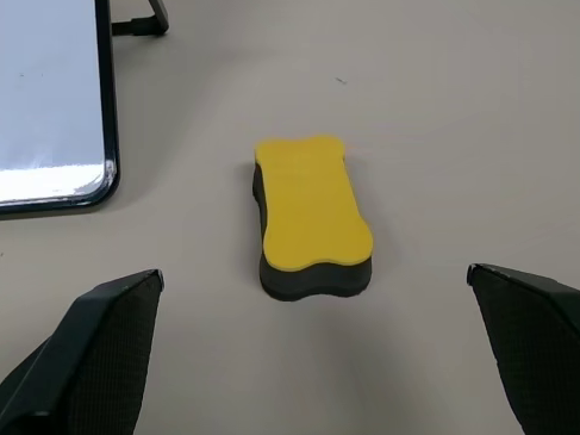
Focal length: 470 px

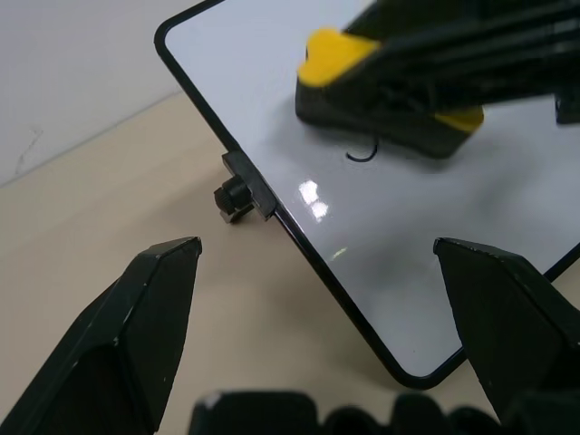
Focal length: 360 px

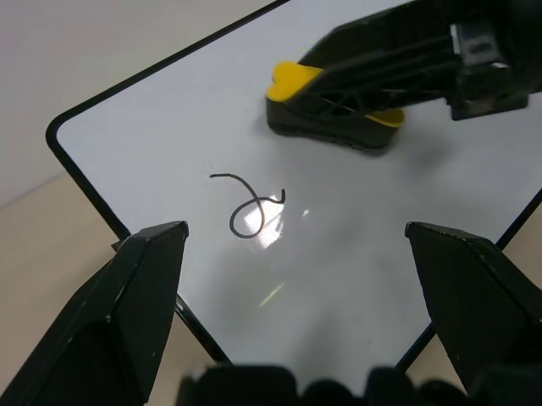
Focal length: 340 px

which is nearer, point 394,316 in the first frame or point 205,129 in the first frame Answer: Point 394,316 in the first frame.
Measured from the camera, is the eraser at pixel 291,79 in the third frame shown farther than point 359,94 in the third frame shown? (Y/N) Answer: Y.
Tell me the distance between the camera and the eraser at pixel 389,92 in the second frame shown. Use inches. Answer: 4.1 inches.
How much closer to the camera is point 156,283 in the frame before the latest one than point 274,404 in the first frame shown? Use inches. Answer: 2.5 inches.
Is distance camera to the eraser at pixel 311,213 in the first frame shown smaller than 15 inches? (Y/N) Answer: Y.
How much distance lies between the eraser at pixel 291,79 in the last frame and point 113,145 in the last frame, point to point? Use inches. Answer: 3.8 inches.
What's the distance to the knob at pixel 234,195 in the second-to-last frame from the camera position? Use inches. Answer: 5.8 inches.
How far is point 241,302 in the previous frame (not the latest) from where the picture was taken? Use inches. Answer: 8.0 inches.
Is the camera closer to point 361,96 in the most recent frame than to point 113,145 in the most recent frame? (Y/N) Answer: Y.
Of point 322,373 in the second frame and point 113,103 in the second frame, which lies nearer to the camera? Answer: Point 322,373 in the second frame.
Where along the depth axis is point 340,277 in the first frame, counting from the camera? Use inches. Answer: 6.1 inches.
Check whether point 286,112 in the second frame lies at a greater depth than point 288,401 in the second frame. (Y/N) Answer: Y.
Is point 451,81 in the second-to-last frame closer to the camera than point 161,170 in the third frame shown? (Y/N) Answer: Y.
